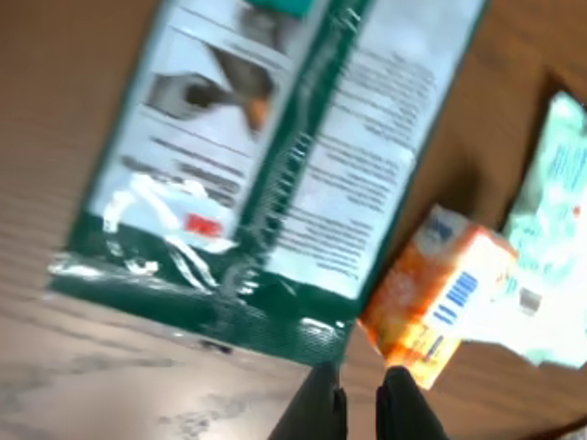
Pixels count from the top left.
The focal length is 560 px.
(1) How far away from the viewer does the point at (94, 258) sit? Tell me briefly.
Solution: Maybe 26.2 centimeters.
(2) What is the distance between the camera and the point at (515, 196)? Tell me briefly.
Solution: Estimated at 28.9 centimeters.
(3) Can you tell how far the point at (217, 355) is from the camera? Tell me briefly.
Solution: 28.7 centimeters or so.
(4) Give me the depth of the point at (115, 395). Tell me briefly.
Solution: 28.4 centimeters from the camera.
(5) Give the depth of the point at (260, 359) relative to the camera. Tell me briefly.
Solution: Estimated at 28.9 centimeters.
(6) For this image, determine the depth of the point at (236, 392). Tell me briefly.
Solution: 29.1 centimeters.
